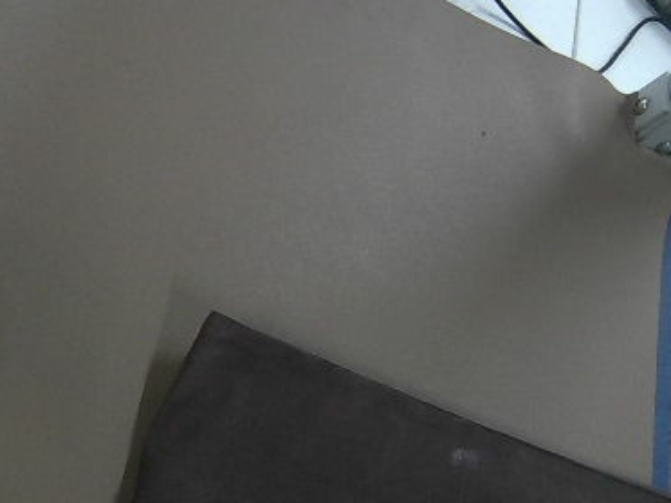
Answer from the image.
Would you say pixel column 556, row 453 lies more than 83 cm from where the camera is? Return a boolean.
False
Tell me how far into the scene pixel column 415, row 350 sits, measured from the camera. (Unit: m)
Roughly 0.342 m.
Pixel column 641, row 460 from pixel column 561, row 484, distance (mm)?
Roughly 47 mm.
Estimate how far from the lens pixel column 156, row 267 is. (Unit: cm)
Roughly 30.5 cm.
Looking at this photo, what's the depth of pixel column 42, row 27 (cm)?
Roughly 32.0 cm.
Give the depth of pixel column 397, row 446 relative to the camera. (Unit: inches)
Roughly 12.6 in.
